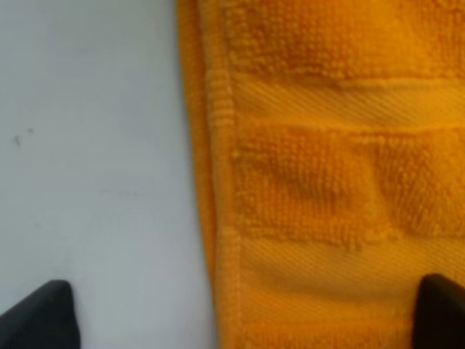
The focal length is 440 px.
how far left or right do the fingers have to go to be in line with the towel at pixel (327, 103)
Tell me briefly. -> Roughly 1.7 centimetres to the right.
